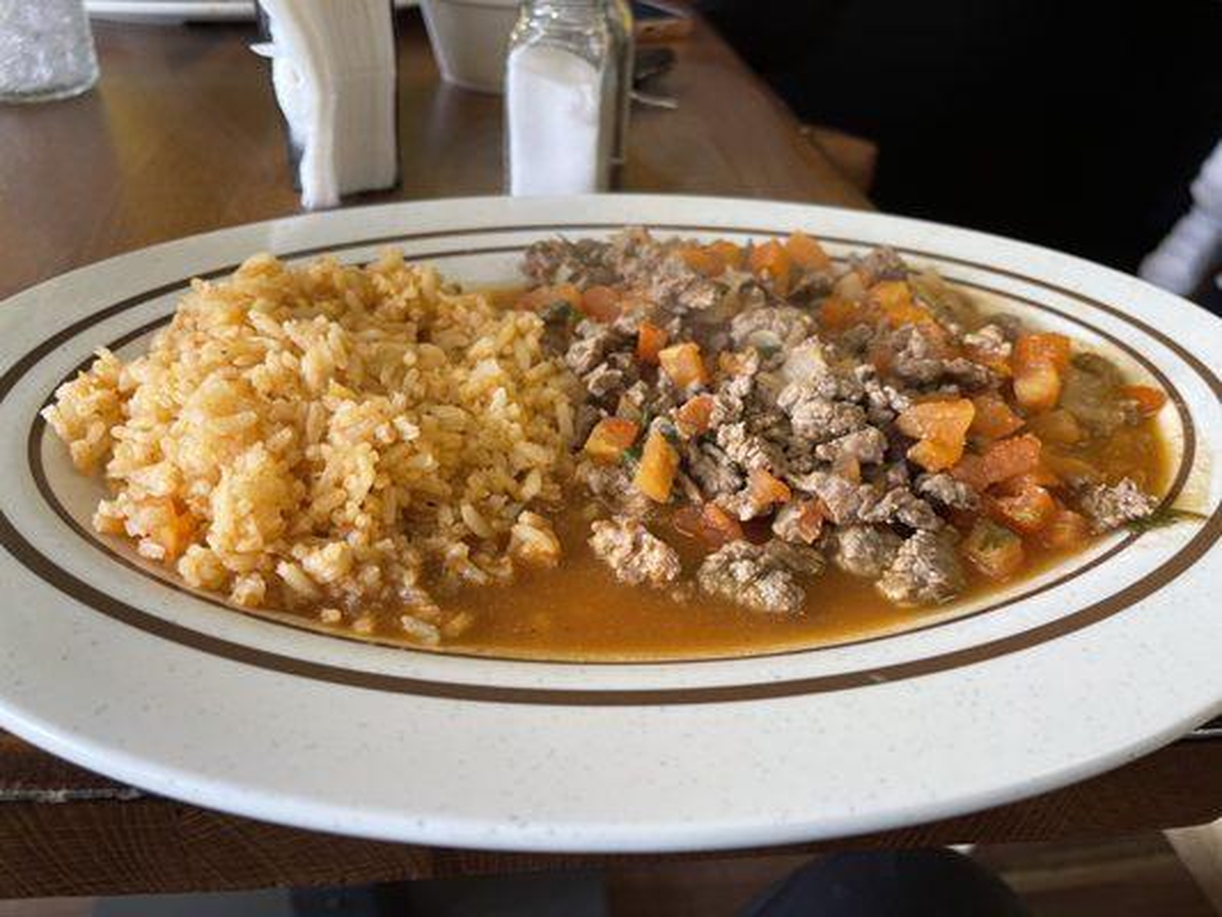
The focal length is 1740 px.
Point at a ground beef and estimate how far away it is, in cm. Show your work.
Position in the image: (867, 500)
Edge pixels: (789, 482), (941, 521)
Apparent span = √((941 - 789)² + (521 - 482)²) = 157 px
Actual span ≈ 3.7 cm
Depth = focal length · actual span / apparent span = 1740 · 3.7 / 157 = 41.0 cm
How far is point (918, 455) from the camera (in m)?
0.422
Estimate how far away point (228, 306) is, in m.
0.423
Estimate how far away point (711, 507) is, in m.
0.418
